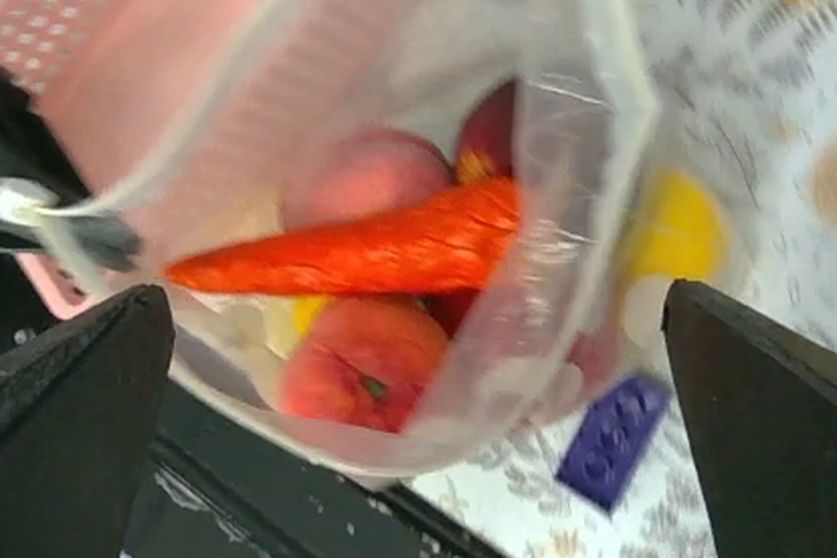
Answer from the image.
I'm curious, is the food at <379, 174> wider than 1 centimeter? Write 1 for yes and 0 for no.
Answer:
1
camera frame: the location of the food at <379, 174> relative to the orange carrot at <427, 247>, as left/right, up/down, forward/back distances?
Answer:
1.7 centimeters left, 2.4 centimeters up, 2.4 centimeters forward
